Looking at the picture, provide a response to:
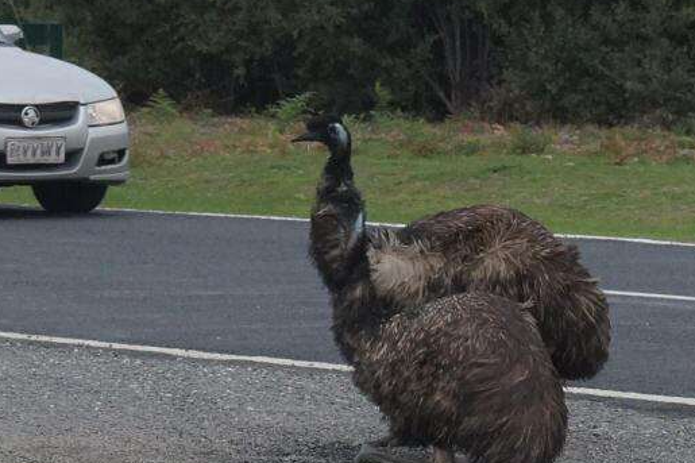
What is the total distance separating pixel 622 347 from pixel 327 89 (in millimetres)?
33533

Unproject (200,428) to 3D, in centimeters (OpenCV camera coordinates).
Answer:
(-55, 74, 1871)

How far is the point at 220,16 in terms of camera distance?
56617mm

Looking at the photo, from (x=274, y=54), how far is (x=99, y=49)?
3.66 m

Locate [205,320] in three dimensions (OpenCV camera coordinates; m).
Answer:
(-0.71, 0.45, 25.02)

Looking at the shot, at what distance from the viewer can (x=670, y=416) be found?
19.8m

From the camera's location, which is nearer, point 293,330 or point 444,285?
point 444,285

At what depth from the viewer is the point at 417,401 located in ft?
55.6

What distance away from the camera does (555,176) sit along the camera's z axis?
139ft

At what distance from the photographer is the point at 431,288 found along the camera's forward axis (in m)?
17.9

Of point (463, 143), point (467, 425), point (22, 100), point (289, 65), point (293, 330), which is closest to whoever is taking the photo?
point (467, 425)

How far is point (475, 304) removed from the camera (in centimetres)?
1735

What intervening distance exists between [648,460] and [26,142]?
1761 centimetres

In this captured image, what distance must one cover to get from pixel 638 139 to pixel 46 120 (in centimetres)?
1366

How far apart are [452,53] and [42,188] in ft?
65.6

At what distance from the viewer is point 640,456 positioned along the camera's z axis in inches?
703

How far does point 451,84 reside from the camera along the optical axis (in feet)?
187

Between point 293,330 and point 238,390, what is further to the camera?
point 293,330

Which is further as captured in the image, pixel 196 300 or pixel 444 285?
pixel 196 300

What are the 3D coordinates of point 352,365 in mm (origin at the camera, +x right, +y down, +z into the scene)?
(19, 477, 17769)

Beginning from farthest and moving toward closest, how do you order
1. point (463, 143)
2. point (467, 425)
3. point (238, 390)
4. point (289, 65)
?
point (289, 65) > point (463, 143) > point (238, 390) > point (467, 425)

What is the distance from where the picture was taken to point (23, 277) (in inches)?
1131

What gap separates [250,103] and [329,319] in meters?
34.1
